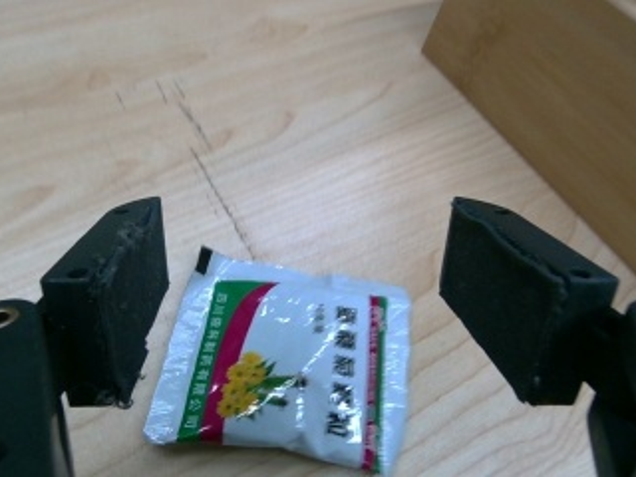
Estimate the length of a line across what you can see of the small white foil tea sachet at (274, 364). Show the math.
Actual span ≈ 8.1 cm
Opposite edges: (169, 343), (408, 392)
Apparent span = √((408 − 169)² + (392 − 343)²) = 244 px
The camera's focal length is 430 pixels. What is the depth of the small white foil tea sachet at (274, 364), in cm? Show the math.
Depth = focal length × actual span ÷ apparent span = 430 × 8.1 ÷ 244 = 14.3 cm
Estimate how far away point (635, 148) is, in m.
0.168
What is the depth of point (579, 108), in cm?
18.2
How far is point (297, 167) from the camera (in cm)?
19.4
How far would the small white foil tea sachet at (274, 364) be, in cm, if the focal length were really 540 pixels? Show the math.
Depth = focal length × actual span ÷ apparent span = 540 × 8.1 ÷ 244 = 17.9 cm
